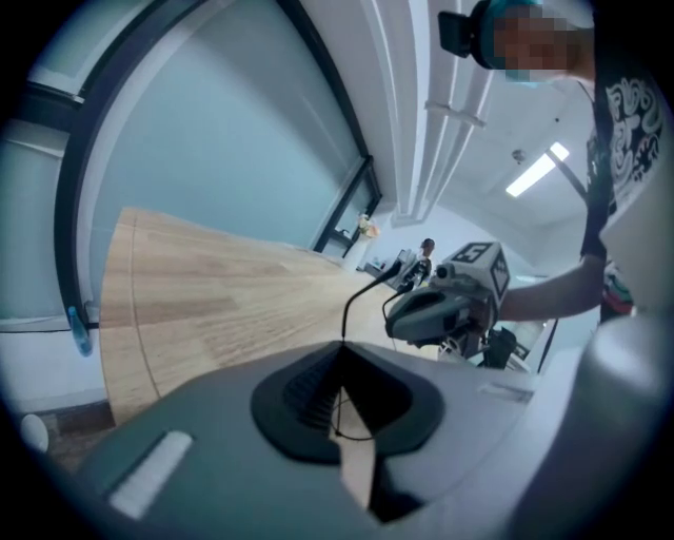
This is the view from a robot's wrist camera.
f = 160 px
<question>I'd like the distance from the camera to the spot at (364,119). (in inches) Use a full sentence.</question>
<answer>The spot at (364,119) lies at roughly 40.8 inches from the camera.</answer>
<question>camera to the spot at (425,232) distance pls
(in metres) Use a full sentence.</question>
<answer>The estimated depth of the spot at (425,232) from the camera is 3.274 metres.</answer>
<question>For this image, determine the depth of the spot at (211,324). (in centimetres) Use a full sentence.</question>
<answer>The z-distance from the camera to the spot at (211,324) is 14.6 centimetres.</answer>
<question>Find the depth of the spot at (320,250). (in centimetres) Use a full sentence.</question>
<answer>The spot at (320,250) has a depth from the camera of 169.7 centimetres.</answer>
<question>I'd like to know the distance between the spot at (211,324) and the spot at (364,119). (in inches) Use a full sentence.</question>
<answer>The distance separating the spot at (211,324) and the spot at (364,119) is roughly 62.6 inches.</answer>
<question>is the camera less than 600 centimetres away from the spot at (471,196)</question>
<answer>Yep.</answer>
